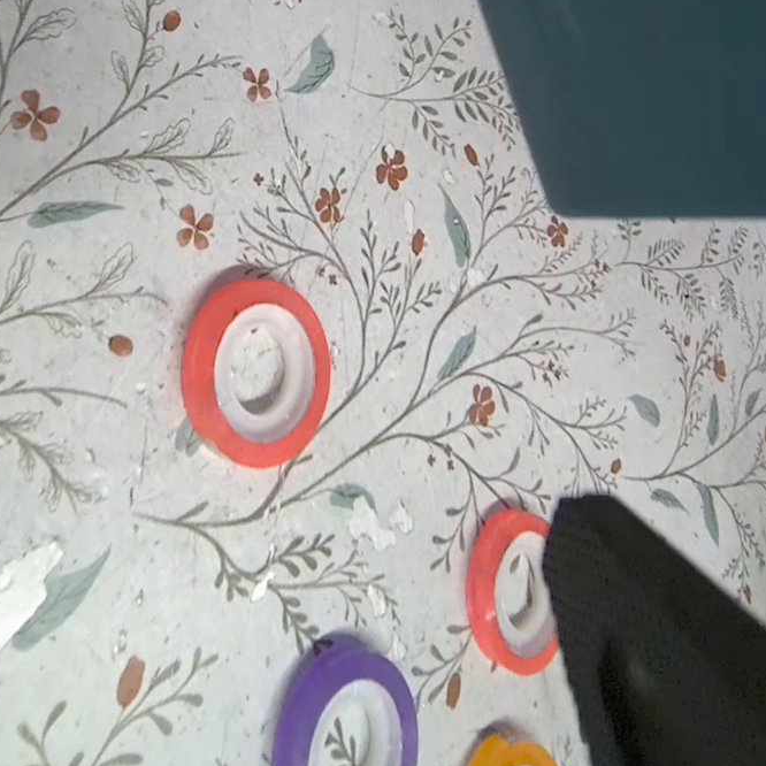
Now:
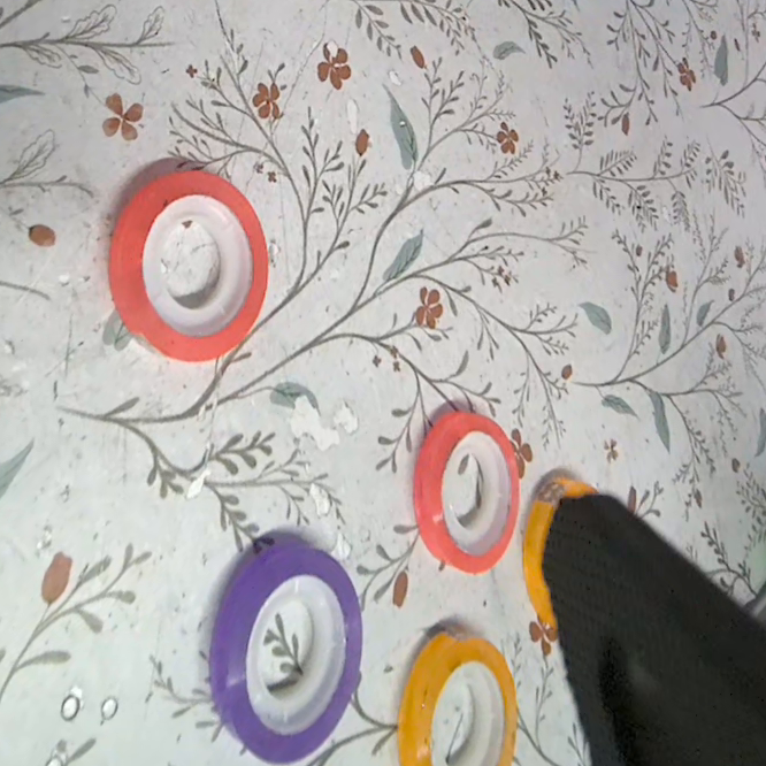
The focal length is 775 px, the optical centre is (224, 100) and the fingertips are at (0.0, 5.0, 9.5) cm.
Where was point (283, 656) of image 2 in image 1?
[341, 759]
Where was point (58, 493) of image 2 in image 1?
[132, 598]
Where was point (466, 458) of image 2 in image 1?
[518, 557]
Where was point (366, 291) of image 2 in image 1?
[421, 390]
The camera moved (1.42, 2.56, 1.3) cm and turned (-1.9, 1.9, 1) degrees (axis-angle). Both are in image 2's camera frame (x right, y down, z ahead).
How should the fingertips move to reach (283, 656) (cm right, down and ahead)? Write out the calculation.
Match in image 1: (341, 759)
Lens distortion: small, but non-square pixels can throw off triangulation
Depth ≈ 24.3 cm
Right of the camera ≈ 1.9 cm
Down from the camera ≈ 16.4 cm
Offset = (right, down, depth) - fingertips = (1.9, 16.4, 24.3) - (0.0, 5.0, 9.5) = (1.9, 11.4, 14.8) cm
Would the fingertips close on that exact spot? no
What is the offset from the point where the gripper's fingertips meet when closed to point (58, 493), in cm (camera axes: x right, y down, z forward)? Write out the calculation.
Match in image 1: (132, 598)
Lens distortion: small, but non-square pixels can throw off triangulation
Depth ≈ 21.1 cm
Right of the camera ≈ -4.5 cm
Down from the camera ≈ 10.0 cm
Offset = (right, down, depth) - fingertips = (-4.5, 10.0, 21.1) - (0.0, 5.0, 9.5) = (-4.5, 5.0, 11.6) cm
Would the fingertips close on that exact spot? no
